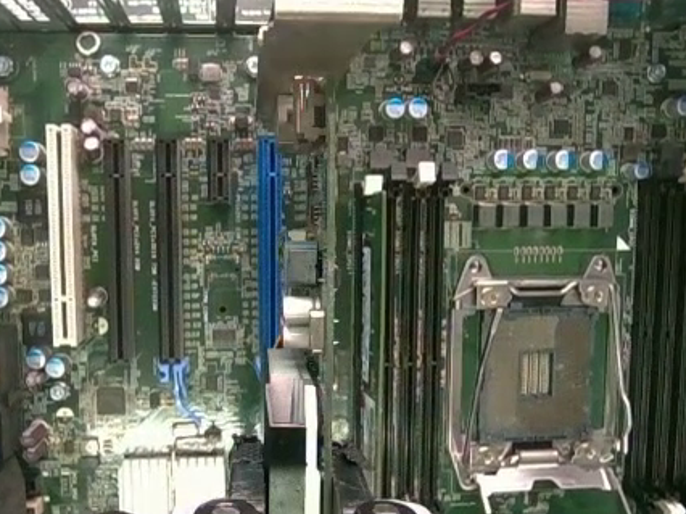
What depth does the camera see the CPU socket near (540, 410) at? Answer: 27.5 cm
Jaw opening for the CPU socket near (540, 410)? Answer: 7.9 cm
